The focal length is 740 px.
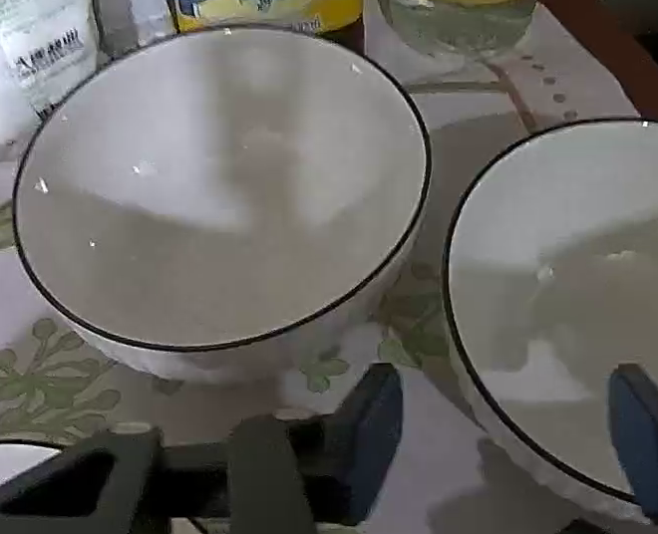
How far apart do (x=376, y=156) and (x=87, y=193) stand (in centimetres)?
9.3

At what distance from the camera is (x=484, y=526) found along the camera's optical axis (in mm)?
202

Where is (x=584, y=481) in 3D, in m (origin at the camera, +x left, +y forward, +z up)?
(-0.053, 0.148, -0.047)

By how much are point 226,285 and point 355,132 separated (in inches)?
2.64

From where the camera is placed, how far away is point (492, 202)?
199 millimetres

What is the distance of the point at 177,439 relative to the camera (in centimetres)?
22.0

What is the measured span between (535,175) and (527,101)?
101 millimetres

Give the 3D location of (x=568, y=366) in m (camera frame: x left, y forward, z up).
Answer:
(-0.072, 0.217, -0.031)

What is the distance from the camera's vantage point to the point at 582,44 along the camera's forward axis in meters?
0.315

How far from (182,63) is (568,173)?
130 millimetres

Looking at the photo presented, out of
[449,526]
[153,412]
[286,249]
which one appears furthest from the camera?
[286,249]

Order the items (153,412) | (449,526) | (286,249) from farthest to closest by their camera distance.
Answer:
(286,249)
(153,412)
(449,526)

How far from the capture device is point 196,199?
0.258 meters

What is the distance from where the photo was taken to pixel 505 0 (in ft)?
0.932

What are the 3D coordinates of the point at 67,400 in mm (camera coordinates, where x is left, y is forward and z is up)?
(86, 230, -43)

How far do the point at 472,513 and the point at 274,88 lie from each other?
0.148 m

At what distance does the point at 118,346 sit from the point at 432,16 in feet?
0.637

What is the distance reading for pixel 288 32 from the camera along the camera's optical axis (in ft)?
0.772

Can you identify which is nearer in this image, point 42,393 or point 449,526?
point 449,526

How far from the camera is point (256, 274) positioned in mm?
252

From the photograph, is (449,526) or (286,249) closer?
(449,526)

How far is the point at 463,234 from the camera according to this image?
0.625ft
